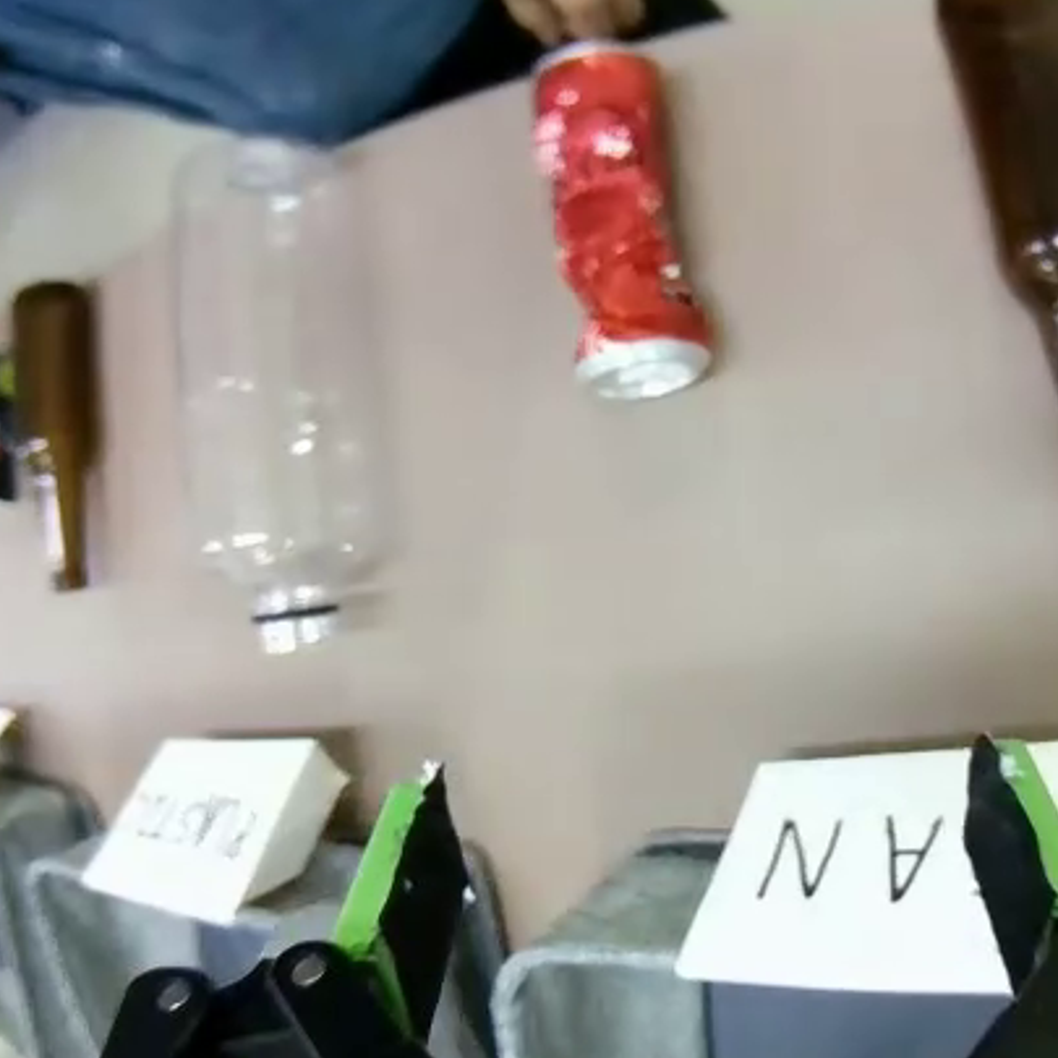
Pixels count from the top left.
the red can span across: 43 mm
